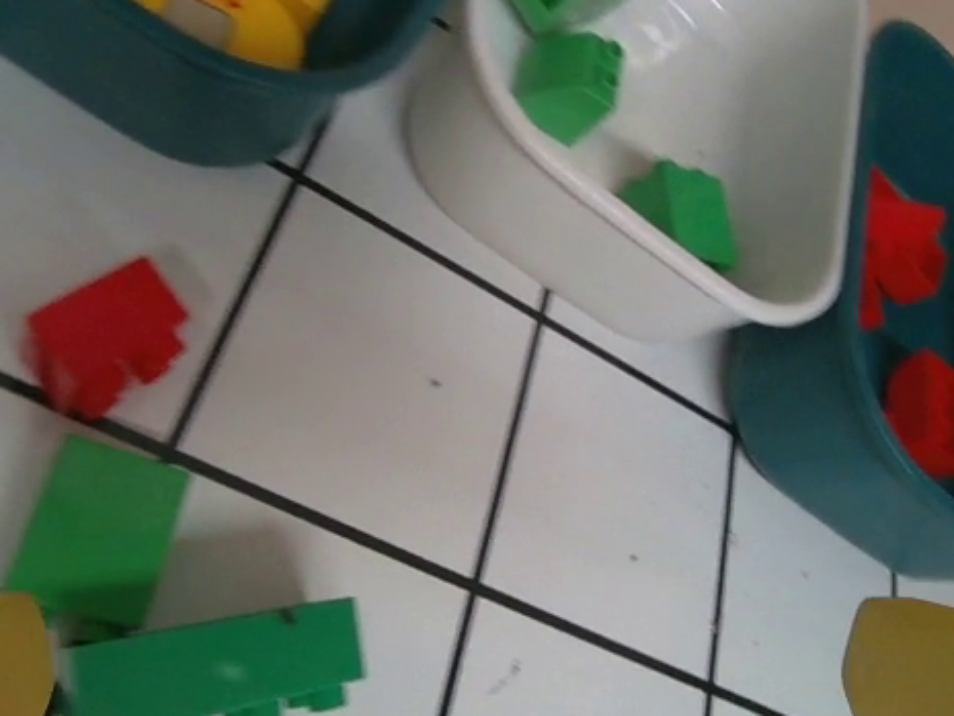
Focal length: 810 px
If a wipe transition reveals the image starting from the left edge, is the gripper revealed before or after the green lego at (95, 546)?
after

Which direction, left or right, would a camera pan that heads toward the green lego at (95, 546)?
left

